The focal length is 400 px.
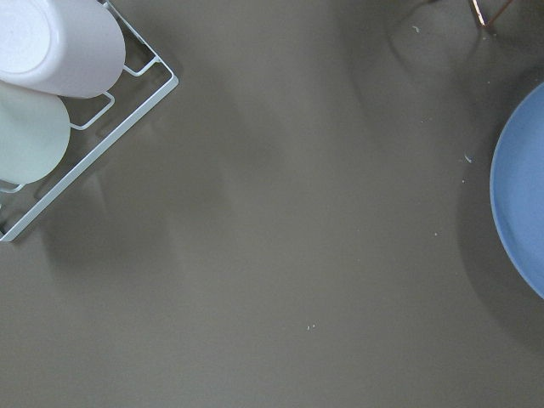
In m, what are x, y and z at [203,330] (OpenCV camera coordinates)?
(-0.062, 0.112, 0.358)

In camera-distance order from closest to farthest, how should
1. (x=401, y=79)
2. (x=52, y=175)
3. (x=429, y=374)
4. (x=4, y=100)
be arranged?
(x=4, y=100) < (x=429, y=374) < (x=401, y=79) < (x=52, y=175)

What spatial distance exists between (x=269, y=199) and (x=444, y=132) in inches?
6.60

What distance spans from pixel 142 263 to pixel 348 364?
0.21 m

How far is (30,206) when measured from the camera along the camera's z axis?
382 millimetres

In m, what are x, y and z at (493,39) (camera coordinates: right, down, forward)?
(0.199, -0.151, 0.355)

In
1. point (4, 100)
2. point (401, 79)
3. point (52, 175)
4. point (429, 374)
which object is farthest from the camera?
point (52, 175)

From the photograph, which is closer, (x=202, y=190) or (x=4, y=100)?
(x=4, y=100)

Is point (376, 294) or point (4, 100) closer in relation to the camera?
point (4, 100)

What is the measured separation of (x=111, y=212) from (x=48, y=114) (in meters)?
0.12

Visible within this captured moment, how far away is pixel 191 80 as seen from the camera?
1.241 ft

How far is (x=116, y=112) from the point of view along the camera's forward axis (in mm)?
381

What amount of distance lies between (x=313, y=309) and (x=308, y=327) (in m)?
0.02

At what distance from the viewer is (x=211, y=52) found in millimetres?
379

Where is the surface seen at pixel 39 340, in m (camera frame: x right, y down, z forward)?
(-0.219, 0.126, 0.371)

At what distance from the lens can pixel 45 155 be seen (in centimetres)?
28.4

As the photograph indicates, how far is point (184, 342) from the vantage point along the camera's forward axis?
0.36 meters

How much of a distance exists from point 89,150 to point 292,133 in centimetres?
19.6

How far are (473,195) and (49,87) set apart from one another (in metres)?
0.34

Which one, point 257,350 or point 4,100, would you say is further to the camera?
point 257,350

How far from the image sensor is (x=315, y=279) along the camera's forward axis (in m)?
0.35

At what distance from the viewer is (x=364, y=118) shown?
14.17 inches

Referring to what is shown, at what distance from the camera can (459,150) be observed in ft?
1.15
